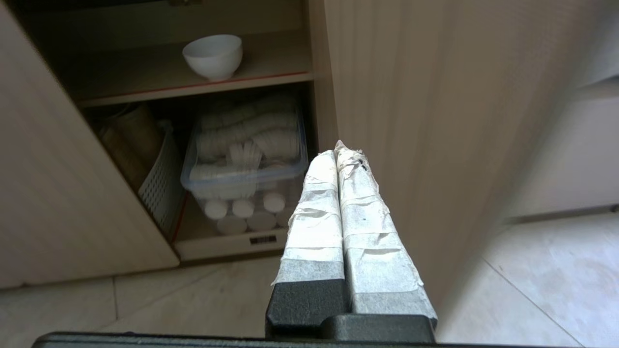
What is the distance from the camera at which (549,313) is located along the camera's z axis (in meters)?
0.748

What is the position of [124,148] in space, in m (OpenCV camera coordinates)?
(-0.455, -0.068, 0.752)

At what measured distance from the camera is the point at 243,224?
33.36 inches

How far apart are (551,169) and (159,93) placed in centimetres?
93.6

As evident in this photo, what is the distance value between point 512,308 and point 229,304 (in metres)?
0.708

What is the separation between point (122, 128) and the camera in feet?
2.578

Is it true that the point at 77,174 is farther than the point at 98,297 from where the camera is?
No

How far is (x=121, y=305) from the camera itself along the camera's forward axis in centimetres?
83.2

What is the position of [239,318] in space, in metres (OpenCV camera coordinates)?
(-0.185, 0.358, 0.788)

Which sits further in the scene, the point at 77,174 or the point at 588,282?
the point at 588,282

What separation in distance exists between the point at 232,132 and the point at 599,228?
3.560 feet

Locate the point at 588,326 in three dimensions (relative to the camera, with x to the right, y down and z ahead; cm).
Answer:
(64.0, 34.7, 72.5)

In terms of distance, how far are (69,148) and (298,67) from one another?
0.450m

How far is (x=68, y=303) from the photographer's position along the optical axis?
845 millimetres

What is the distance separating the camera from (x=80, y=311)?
82.8 cm

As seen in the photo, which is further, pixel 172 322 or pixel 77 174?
pixel 172 322

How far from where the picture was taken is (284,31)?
0.797 metres

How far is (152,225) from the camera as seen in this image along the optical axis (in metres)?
0.719

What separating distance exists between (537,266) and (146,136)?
1.110 metres

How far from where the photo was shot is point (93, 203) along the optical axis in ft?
2.131

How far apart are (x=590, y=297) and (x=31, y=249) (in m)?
1.353
